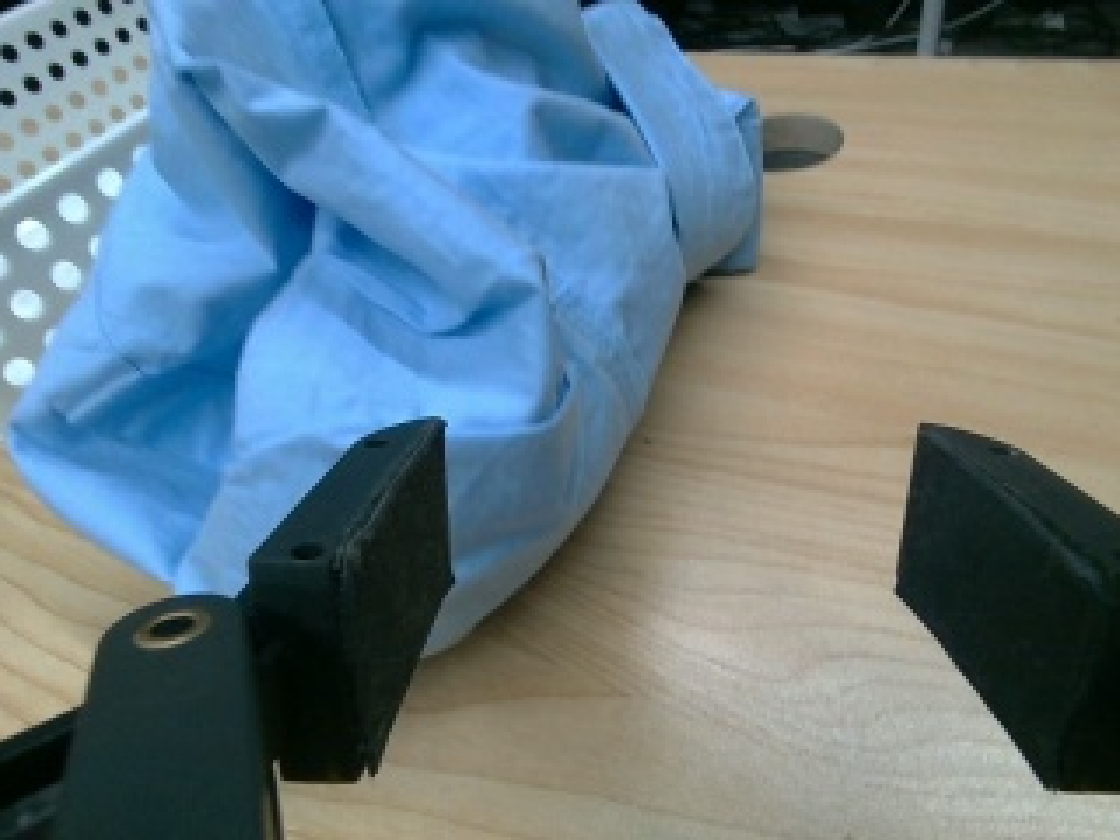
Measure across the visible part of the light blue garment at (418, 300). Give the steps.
Physical size ≈ 14.6 cm
Edges: (122, 202), (650, 378)
Size in the image = √((650 - 122)² + (378 - 202)²) = 557 px
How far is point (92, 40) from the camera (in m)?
0.409
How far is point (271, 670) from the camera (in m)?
0.066
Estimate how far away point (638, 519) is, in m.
0.207
